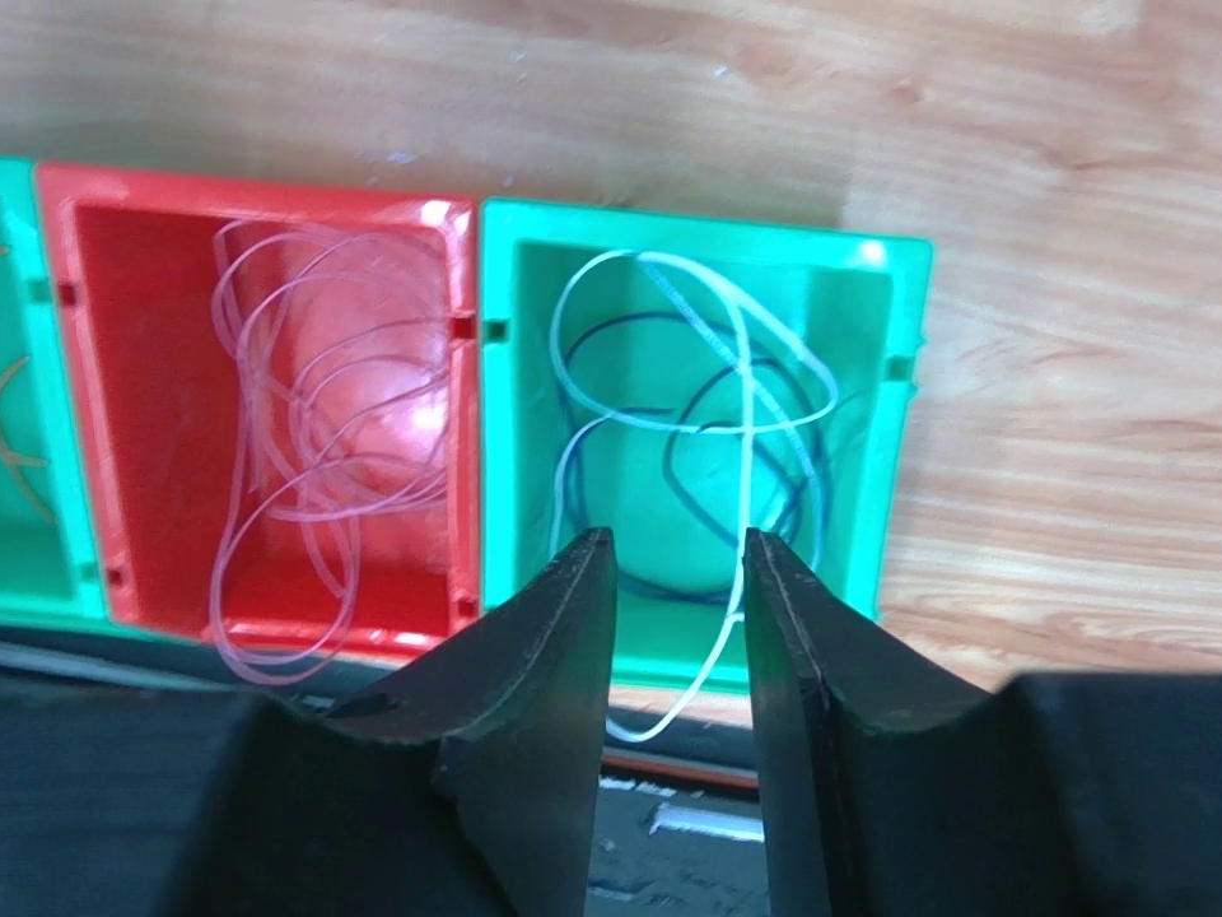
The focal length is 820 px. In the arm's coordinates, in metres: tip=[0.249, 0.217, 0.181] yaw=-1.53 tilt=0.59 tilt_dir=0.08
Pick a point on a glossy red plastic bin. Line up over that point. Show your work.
Glossy red plastic bin: pixel (133, 220)
Going straight down, the gripper lands at: (693, 376)
Error right in the image ≈ -0.165 m
Error up in the image ≈ 0.058 m
Image right, in the arm's axes = (cos(yaw), sin(yaw)) = (cos(-1.53), sin(-1.53)) = (0.041, -0.999)
Image up, in the arm's axes = (-sin(yaw), cos(yaw)) = (0.999, 0.041)
Move = error right × image right + error up × image up = -0.165 × (0.041, -0.999) + 0.058 × (0.999, 0.041) = (0.051, 0.167) m
New position = tip + move = (0.249, 0.217) + (0.051, 0.167) = (0.300, 0.384) m
Distance to move = √(0.051² + 0.167²) = 0.175 m
Lined up already (within 0.02 m)? 0.175 ≥ 0.02, so no
